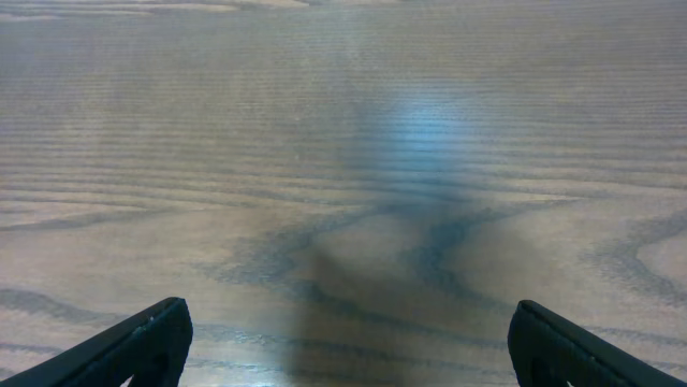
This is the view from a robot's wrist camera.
How far would I have to move to get from point (344, 310) to point (303, 188) in a straight line, in centimetres? A rough figure will do. Say it as you would aloud.
eight centimetres
Which has the larger distance to the camera, point (303, 188) or point (330, 22)?
point (330, 22)
Point (664, 227) from point (658, 183), distance, in centimetres? A rough figure will do. Say it as you would aloud.
three centimetres
Estimate the distance from the camera to point (112, 255). [centimetres] A rough figure will do. Say it as you would aloud.
twenty-one centimetres
For this image, determine the depth of point (664, 227). [centimetres] A rough figure will do. Say it as you would aloud.
twenty centimetres
